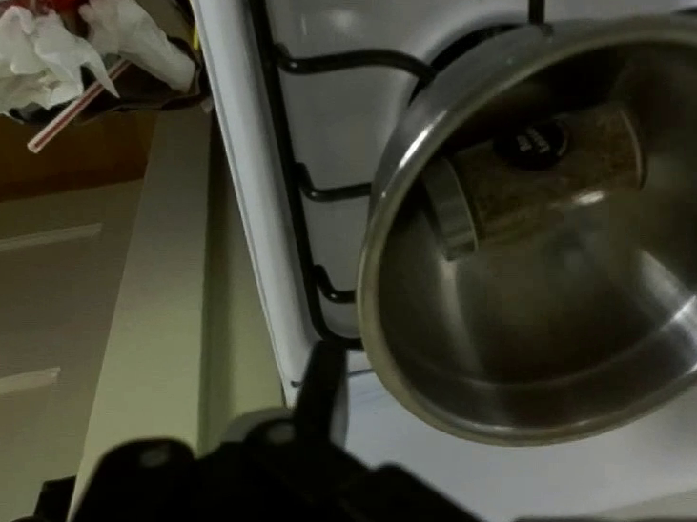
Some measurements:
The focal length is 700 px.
- Which is closer to the camera if you compare point (63,266) and the jar near (548,167)?
- Checking point (63,266) against the jar near (548,167), the one with less depth is the jar near (548,167).
- How much deeper does point (214,291) sit in the image than point (643,306), in centimetres?
- The camera's distance to point (214,291) is greater than its distance to point (643,306) by 44.2 cm.
- Please tell me the depth of point (668,385) as seen from the camera. (in centimetres)
- The distance between the lens and point (668,385) is 28.4 cm.
- Tell me how far into the scene point (453,18) sits, measured from the camera. (in centimetres)
- The camera sees point (453,18) at a depth of 33.5 cm.
- Is it point (95,401) or point (235,73) that's closer to the camera?
- Looking at point (95,401) and point (235,73), the camera sits closer to point (235,73).
- If you measured straight from the jar near (548,167) to point (235,73) with a ruler, what would you get, in centimetres?
- The segment joining the jar near (548,167) and point (235,73) has a length of 14.3 cm.
- Estimate how far point (63,266) lies from point (668,385) in the physical scene. (in centimetres)
- A straight line from point (668,385) to point (63,266) would be 97.4 cm long.
- Judging from the image, how far is point (453,18) from point (643,306), in centimetres?
- A straight line from point (453,18) to point (643,306) would be 16.1 cm long.
